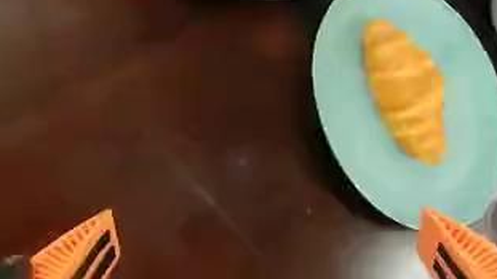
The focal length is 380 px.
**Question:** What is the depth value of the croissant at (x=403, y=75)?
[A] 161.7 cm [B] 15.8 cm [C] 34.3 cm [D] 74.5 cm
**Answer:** [C] 34.3 cm

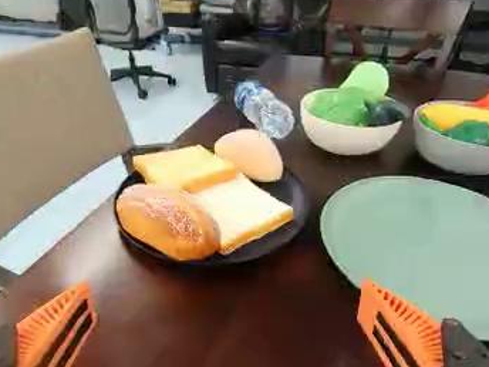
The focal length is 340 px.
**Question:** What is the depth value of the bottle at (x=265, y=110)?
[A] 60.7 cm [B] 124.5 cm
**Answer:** [A] 60.7 cm

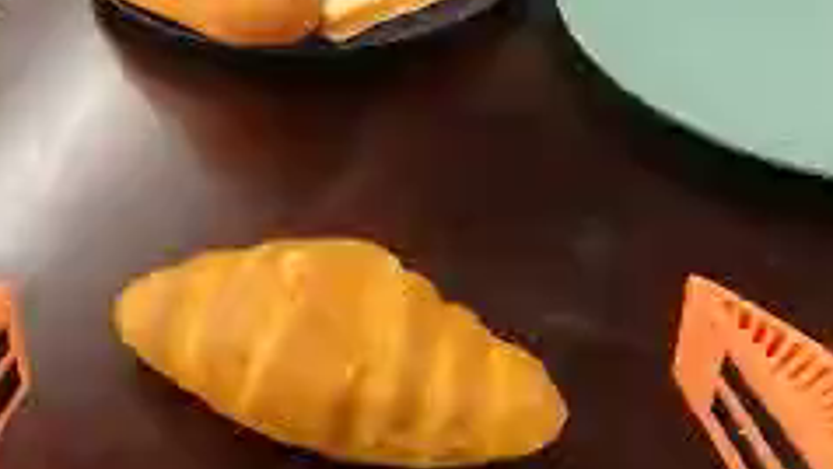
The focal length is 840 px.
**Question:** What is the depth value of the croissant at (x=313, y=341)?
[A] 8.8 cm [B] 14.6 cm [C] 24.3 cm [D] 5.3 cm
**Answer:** [C] 24.3 cm

